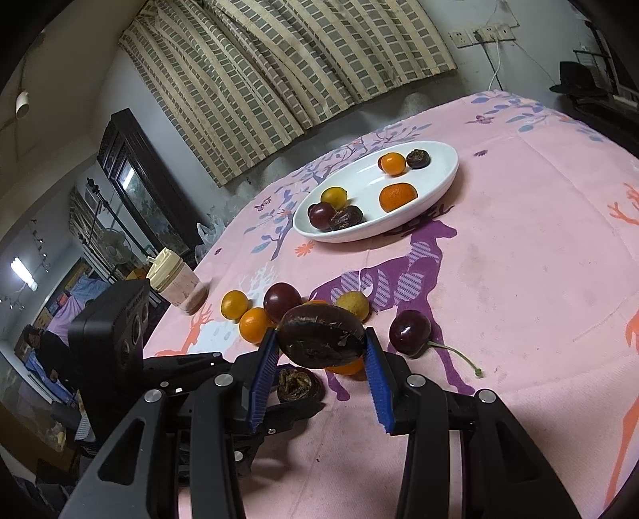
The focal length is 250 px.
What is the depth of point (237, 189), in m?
1.432
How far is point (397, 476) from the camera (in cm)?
9.4
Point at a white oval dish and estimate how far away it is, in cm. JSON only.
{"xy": [362, 179], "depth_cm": 40.6}
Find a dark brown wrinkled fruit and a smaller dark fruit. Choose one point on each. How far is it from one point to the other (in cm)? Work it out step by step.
Dark brown wrinkled fruit: at (316, 335), depth ≈ 10.5 cm
Smaller dark fruit: at (351, 215), depth ≈ 28.1 cm
Offset across the image ≈ 10.1 cm
Depth offset = 28.1 - 10.5 = 17.6 cm
Straight-line distance = √(offset across the image² + depth offset²) = √(10.1² + 17.6²) = 20.3 cm
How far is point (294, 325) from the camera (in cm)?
10.8
